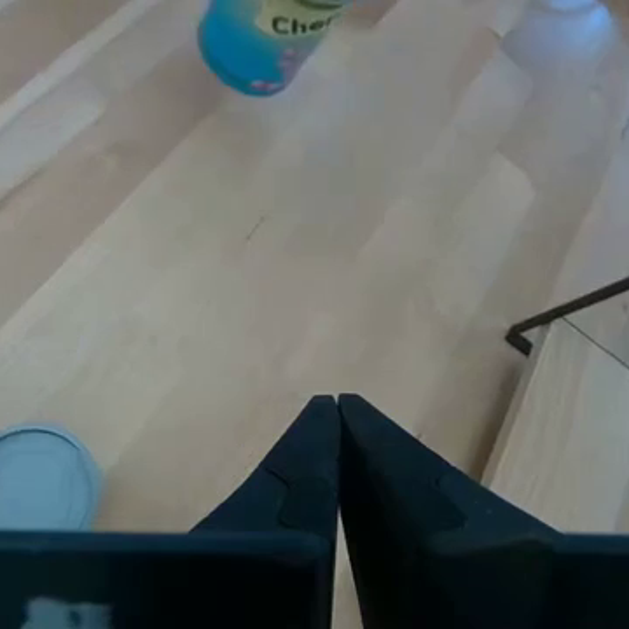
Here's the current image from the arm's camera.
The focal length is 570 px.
1. In the wrist image, what vertical offset does the blue can @ (259, 34) have from the end effector's pointing axis (meters)?
0.099 up
2. How far forward, along the gripper's axis, is the blue can @ (259, 34) from the tips of the jaws (meters)? Number only.
0.257
3. Sideways adjustment for the blue can @ (259, 34) (meters)?
0.021 left
